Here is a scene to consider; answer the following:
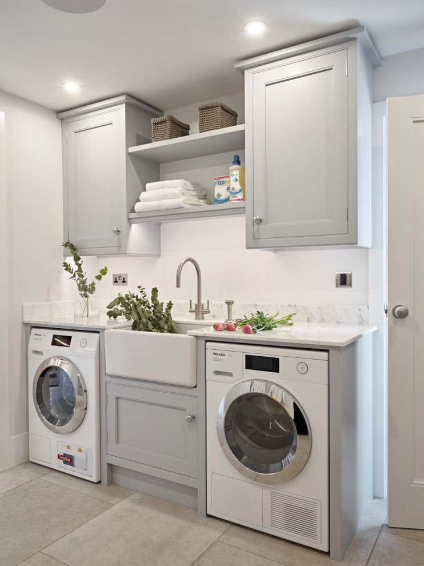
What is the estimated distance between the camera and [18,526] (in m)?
2.05

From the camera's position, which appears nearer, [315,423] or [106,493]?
[315,423]

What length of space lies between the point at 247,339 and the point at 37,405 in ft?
5.07

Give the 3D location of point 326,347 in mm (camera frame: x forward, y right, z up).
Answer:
(1787, 471, -265)

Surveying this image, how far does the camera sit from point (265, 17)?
193 centimetres

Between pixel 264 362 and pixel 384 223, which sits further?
pixel 384 223

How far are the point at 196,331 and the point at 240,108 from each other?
1496 mm

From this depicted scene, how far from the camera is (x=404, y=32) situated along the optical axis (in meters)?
2.05

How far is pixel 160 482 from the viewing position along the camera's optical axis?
7.61ft

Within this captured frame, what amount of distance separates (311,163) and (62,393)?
195 centimetres

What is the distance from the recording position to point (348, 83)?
6.70 ft

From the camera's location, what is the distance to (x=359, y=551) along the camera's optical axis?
1.85m

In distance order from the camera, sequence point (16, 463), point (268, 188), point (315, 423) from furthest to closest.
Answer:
point (16, 463), point (268, 188), point (315, 423)

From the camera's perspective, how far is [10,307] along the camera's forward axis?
276cm

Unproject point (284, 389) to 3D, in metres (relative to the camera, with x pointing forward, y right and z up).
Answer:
(1.87, 0.31, -0.46)

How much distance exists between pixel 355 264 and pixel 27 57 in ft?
6.81

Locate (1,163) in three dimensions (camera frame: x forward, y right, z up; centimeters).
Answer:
(270, -131, 74)

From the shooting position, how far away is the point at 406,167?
201 centimetres

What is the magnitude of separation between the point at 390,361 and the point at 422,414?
0.28 m

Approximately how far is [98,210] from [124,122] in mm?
591

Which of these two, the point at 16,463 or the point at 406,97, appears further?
the point at 16,463

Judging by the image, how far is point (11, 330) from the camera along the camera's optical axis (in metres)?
2.77

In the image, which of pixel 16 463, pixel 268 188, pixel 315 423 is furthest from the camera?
pixel 16 463
